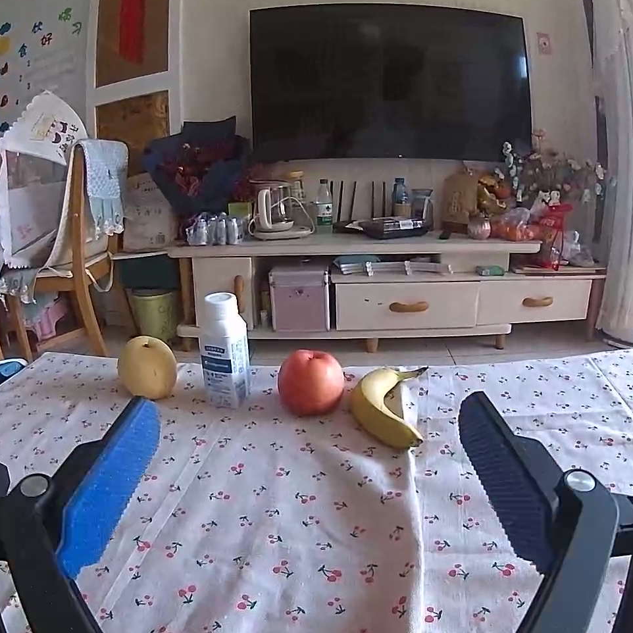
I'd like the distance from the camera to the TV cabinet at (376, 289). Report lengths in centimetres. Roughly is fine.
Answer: 149 cm.
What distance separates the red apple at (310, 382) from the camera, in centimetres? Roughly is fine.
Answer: 44 cm.
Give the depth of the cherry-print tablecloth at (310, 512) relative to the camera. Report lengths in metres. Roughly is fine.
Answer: 0.31 m.
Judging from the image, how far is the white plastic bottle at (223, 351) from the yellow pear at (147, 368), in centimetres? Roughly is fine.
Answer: 11 cm.
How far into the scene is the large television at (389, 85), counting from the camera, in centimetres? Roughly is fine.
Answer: 152 cm.
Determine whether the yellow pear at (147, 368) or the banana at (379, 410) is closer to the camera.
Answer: The banana.
